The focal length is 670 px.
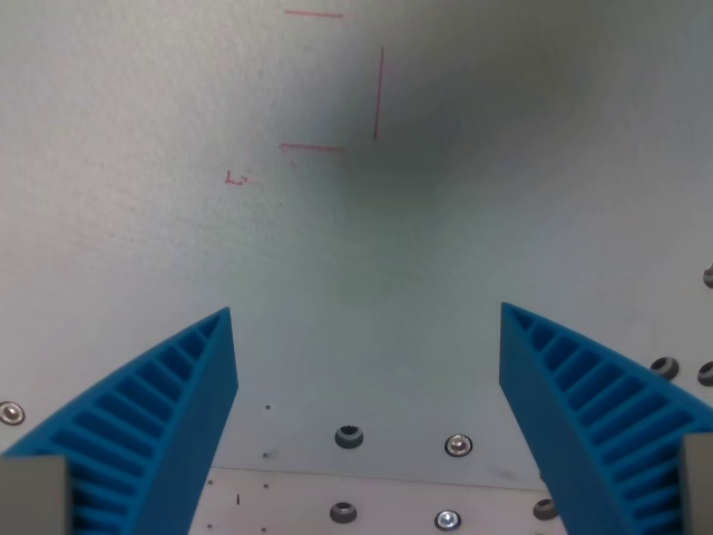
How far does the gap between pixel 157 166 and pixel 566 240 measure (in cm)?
22.6

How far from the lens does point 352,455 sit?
0.433 m

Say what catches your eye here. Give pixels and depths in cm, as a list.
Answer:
- whiter panel (290, 502): 44.7 cm
- pale grey table (167, 112): 34.9 cm

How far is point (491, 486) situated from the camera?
0.444 meters

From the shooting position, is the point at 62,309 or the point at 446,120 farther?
the point at 62,309

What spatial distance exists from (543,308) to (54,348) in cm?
28.8

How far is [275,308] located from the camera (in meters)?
0.393

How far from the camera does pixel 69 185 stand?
1.193 ft

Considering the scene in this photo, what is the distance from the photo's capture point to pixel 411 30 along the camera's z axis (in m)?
0.334

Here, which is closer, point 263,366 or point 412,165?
point 412,165

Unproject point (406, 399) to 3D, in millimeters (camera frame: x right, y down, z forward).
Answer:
(30, 72, 418)

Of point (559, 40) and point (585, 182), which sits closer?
point (559, 40)

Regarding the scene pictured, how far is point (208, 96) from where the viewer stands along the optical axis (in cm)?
34.6

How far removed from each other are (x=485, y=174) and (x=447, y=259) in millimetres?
52

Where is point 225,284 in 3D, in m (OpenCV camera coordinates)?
(-0.076, 0.001, 0.387)

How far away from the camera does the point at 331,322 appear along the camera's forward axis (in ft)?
1.301

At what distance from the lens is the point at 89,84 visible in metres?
0.343

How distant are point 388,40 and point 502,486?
28.6 cm
